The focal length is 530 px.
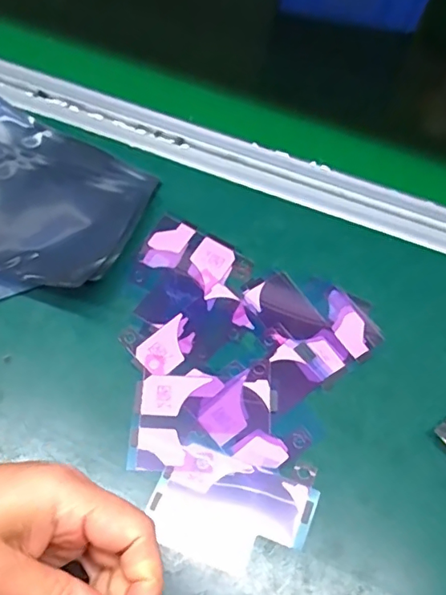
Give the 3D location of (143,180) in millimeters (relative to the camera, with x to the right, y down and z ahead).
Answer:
(-55, -76, 377)

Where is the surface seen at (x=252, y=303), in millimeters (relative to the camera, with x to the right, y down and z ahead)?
(18, 6, 342)

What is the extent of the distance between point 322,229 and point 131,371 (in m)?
0.169

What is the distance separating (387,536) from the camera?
0.277 meters

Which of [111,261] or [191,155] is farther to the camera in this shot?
[191,155]

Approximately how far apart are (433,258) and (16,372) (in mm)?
288

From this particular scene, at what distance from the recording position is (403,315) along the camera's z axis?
13.87 inches

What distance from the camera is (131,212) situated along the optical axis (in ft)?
1.184

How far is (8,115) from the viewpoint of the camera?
38.5 centimetres

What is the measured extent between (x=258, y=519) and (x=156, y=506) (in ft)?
0.188

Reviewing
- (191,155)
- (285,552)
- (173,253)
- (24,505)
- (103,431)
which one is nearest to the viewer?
(24,505)

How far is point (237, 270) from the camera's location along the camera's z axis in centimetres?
35.5

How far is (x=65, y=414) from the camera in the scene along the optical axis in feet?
0.977

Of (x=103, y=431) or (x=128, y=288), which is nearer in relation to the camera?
(x=103, y=431)

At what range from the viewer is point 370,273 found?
1.199 ft

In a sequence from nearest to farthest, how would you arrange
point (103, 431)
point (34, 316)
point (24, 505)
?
point (24, 505)
point (103, 431)
point (34, 316)

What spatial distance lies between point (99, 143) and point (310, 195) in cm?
15.5

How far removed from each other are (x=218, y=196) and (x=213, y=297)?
84mm

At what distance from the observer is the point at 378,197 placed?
1.348 feet

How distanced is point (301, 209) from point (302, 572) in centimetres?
24.6

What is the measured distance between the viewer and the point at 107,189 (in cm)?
36.9

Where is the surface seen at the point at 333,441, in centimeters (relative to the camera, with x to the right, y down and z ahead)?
(6.5, 8.5, 30.1)

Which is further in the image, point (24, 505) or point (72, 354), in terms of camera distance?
point (72, 354)
